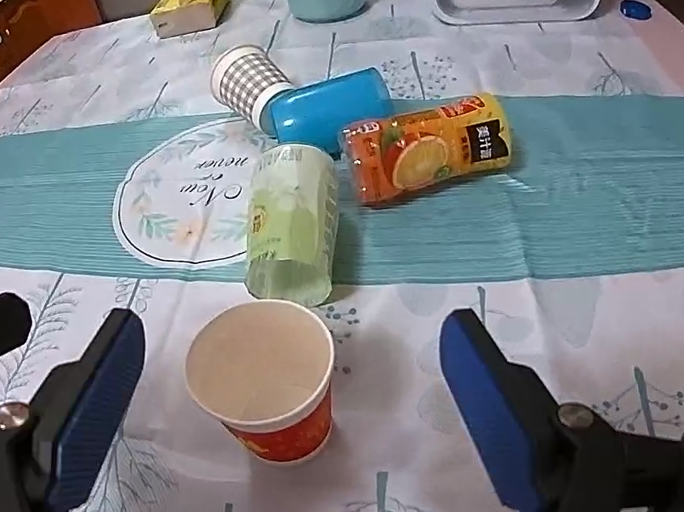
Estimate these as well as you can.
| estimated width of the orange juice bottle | 55 mm |
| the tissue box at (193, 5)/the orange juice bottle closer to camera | the orange juice bottle |
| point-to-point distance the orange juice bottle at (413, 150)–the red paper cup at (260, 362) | 196 mm |
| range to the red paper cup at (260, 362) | 222 mm |
